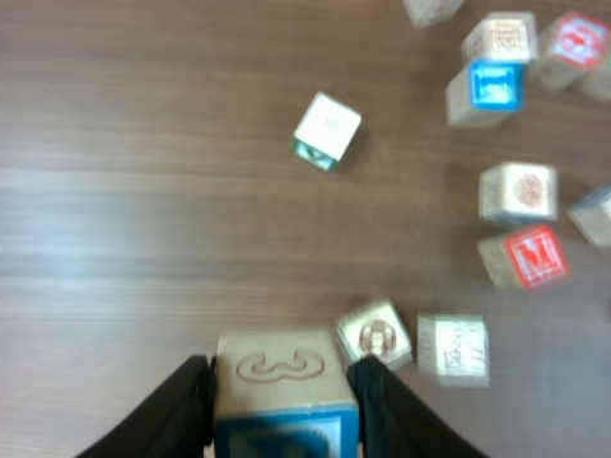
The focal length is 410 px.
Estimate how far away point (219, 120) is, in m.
0.27
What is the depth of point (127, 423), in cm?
6.3
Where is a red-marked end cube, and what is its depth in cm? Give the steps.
Location: (535, 252)
Endpoints: (527, 229), (547, 283)
Apparent size = √((547 - 527)² + (283 - 229)²) = 58 px
Real size ≈ 3.3 cm
Distance = focal length × real size / apparent size = 410 × 3.3 / 58 = 23.3 cm
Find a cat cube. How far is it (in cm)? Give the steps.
Location: (326, 131)
Endpoints: (301, 119), (347, 145)
Apparent size = √((347 - 301)² + (145 - 119)²) = 53 px
Real size ≈ 3.1 cm
Distance = focal length × real size / apparent size = 410 × 3.1 / 53 = 24.0 cm
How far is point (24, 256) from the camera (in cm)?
25.5
